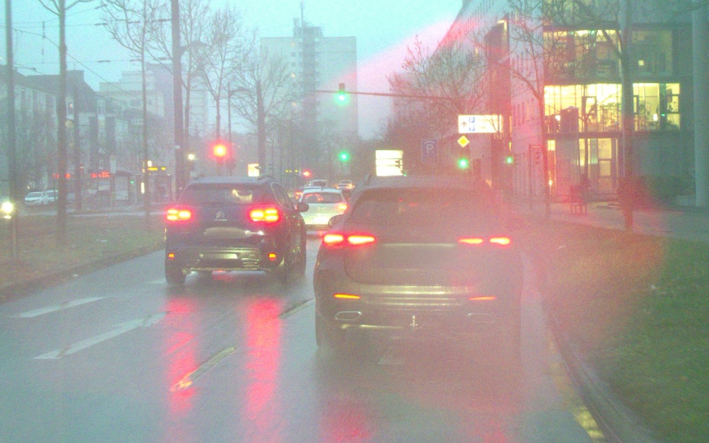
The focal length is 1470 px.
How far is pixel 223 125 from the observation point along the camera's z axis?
69.5 feet

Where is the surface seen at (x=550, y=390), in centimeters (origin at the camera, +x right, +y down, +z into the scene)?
(162, 139, 1213)

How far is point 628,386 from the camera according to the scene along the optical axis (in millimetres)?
10032

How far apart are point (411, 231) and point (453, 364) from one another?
1.15 metres

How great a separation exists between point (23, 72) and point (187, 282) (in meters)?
5.51

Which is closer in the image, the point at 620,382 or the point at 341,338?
the point at 620,382

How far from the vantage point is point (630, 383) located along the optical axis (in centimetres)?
1009

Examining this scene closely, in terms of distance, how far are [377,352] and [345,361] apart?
0.28m

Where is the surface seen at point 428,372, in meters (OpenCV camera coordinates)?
(0.61, 1.25, 12.22)

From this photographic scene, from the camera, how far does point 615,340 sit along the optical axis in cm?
1254

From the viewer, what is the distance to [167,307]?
21101 mm

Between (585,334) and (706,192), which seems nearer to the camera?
(585,334)

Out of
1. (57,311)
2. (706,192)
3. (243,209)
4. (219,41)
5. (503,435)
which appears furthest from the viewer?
(706,192)

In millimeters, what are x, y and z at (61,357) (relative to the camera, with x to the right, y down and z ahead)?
(-2603, 1200, 13116)

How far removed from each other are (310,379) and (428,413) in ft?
3.33

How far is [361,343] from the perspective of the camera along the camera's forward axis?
40.3ft

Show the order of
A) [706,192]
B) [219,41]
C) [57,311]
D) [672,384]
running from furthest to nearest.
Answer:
[706,192]
[219,41]
[57,311]
[672,384]

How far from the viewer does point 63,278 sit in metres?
22.7

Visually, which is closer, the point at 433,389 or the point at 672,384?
the point at 672,384

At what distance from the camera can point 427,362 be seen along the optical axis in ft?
40.2

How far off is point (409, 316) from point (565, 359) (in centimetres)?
135

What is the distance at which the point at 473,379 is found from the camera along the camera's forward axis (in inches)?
480

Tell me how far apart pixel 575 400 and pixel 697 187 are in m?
55.4
